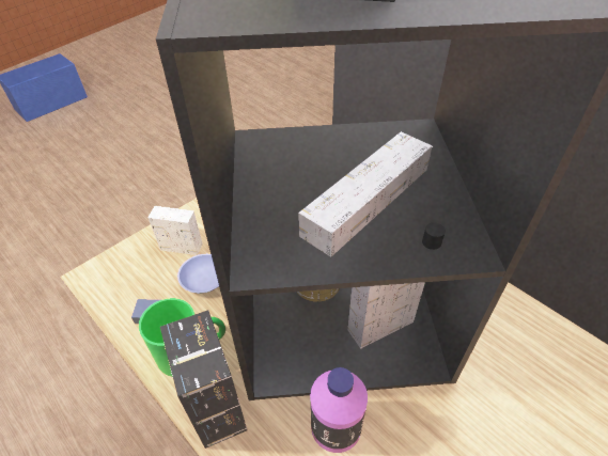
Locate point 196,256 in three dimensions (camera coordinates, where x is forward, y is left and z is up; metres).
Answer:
(0.809, 0.190, -0.052)

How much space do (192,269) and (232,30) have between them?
22.72 inches

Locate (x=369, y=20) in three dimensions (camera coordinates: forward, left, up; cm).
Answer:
(29.1, -4.0, 12.8)

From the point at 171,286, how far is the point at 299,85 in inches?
87.91

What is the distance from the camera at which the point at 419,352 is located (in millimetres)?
687

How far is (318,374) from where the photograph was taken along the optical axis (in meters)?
0.666

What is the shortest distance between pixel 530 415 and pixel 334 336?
0.292 metres

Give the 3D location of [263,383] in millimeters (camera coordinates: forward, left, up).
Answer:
(657, 59, -225)

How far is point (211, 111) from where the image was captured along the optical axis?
0.425 metres

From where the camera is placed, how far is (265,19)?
295 mm

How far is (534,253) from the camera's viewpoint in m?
0.912

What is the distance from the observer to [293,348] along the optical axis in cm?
69.5

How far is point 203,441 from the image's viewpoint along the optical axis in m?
0.587

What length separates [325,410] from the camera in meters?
0.529

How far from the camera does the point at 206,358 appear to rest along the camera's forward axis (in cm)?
51.5
